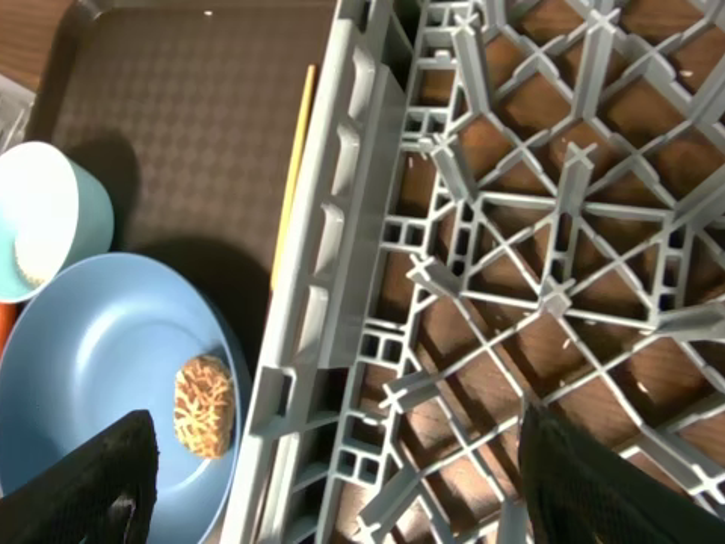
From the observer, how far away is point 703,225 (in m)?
0.232

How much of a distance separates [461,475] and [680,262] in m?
0.153

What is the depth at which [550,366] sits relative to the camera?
263 millimetres

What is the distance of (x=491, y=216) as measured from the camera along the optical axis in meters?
0.276

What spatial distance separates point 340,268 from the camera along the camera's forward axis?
0.248 m

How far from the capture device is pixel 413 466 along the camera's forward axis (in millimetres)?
273

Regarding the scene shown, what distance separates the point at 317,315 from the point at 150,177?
8.26 inches

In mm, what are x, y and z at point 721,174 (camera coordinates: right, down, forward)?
(133, -36, 188)

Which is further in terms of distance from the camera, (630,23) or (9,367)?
(9,367)

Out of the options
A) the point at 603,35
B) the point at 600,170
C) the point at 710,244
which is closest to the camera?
the point at 603,35

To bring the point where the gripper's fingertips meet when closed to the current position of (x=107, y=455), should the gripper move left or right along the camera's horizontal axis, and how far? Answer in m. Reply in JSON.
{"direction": "left", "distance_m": 0.035}

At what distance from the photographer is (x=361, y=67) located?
9.56 inches

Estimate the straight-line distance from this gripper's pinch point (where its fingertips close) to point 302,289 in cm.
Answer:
12.9

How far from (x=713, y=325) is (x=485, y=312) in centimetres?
11.6

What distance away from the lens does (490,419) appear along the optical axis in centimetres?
26.8

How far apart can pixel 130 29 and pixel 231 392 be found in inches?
12.27

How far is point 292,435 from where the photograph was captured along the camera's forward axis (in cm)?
23.1

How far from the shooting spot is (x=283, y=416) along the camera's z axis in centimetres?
22.3

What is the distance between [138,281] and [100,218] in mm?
62

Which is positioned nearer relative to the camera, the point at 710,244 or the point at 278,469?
the point at 278,469

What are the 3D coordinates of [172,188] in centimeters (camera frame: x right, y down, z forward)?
(-14.1, -6.2, 35.6)

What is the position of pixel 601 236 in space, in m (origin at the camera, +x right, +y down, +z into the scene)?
(0.123, -0.018, 0.257)

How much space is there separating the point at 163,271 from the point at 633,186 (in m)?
0.267

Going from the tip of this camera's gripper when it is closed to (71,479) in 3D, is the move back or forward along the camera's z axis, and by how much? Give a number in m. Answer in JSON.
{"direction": "back", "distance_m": 0.027}

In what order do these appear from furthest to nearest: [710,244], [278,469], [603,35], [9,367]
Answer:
[9,367] > [710,244] > [603,35] > [278,469]

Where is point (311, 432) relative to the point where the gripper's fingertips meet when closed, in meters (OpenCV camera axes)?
(-0.022, 0.051, 0.165)

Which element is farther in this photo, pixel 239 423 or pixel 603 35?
pixel 239 423
